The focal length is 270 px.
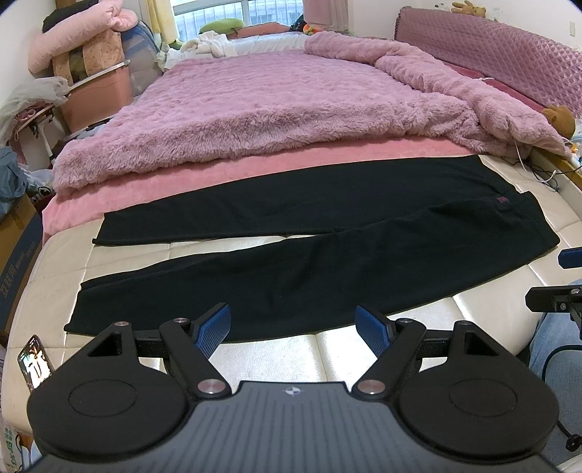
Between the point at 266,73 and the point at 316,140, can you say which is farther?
the point at 266,73

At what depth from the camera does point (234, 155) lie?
0.579 meters

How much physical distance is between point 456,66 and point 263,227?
1.856 m

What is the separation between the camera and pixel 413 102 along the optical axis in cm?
62.3

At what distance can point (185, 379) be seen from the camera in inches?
2.46

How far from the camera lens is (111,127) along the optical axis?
733 millimetres

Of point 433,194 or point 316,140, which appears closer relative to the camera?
point 433,194

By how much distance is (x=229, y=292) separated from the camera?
0.360 meters

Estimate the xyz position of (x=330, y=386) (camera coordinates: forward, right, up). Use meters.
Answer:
(0.060, 0.009, -0.036)

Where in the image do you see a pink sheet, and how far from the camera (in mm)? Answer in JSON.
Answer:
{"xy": [164, 182], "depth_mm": 555}

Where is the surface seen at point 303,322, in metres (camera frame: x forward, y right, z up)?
(0.324, 0.014, -0.098)

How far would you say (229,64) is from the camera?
1460 millimetres

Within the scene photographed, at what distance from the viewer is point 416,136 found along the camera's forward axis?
0.650 meters

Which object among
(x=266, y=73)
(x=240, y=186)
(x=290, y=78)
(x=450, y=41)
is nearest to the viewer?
(x=240, y=186)

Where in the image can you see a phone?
(35,364)

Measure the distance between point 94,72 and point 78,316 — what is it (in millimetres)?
1797

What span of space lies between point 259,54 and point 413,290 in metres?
2.054

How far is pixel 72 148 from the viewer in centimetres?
49.6

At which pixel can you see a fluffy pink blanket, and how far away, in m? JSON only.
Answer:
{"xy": [273, 102], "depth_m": 0.605}

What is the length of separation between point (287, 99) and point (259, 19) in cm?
252.2
